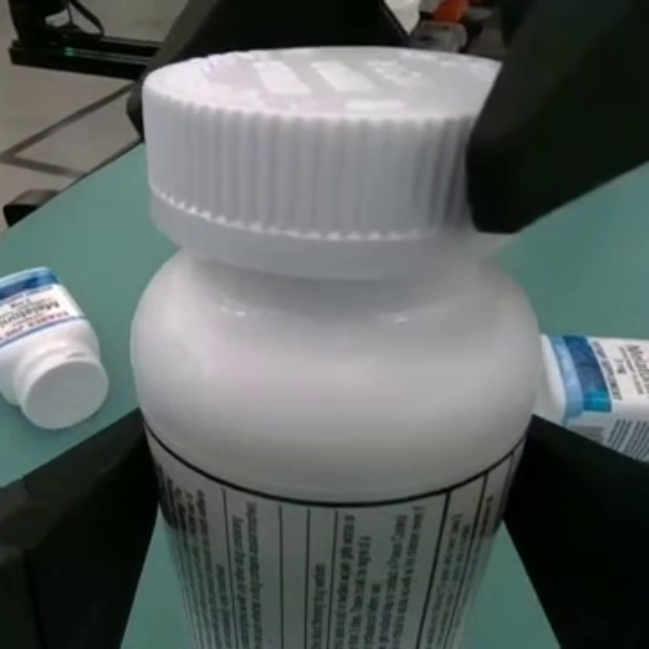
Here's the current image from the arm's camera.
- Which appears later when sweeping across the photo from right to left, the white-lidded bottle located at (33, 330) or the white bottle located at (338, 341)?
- The white-lidded bottle.
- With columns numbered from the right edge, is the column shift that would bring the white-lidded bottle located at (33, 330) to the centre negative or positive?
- Negative.
